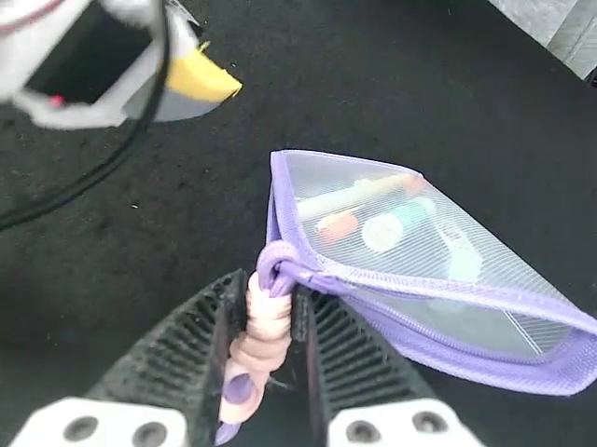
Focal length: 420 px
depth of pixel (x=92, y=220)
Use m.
That's 0.30m.

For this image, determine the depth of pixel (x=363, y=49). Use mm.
Close to 359mm.

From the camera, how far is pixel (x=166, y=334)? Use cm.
Estimated at 10cm.

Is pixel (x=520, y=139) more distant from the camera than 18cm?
yes

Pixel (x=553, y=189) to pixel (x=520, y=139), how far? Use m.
Best guess: 0.05m.

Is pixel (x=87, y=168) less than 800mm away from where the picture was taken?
yes

